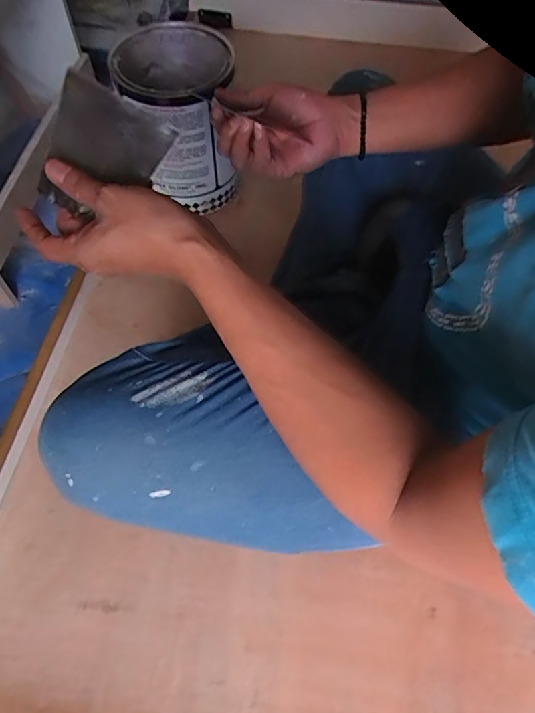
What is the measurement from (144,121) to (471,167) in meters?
0.37

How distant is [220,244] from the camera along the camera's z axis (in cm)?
34.5

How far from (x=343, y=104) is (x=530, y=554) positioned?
0.46 metres

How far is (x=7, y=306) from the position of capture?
1.12 metres

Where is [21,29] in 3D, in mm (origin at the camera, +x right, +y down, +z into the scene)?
(-530, -705, 1029)

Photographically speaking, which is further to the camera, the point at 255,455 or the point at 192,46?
the point at 192,46

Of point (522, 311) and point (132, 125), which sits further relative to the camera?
point (132, 125)

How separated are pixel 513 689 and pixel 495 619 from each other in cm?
6.0

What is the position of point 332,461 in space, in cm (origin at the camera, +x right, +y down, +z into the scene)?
(4.1, 6.7, 30.6)

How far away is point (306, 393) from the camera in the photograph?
1.043 ft

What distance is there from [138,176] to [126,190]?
0.03 meters

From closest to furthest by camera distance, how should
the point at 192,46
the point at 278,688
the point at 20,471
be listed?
1. the point at 278,688
2. the point at 20,471
3. the point at 192,46

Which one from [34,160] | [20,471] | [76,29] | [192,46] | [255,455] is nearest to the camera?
[255,455]

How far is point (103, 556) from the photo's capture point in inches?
20.43

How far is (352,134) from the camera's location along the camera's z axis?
49.9 cm

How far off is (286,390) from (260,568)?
28.5cm

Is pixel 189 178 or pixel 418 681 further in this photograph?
pixel 189 178

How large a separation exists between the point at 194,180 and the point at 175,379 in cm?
42.7

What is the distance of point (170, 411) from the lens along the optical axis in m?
0.34

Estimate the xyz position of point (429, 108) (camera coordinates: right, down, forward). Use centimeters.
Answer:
(16.6, -25.5, 49.1)

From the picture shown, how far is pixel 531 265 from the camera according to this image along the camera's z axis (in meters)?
0.24

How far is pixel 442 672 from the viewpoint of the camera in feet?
1.55

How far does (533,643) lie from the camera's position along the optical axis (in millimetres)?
482
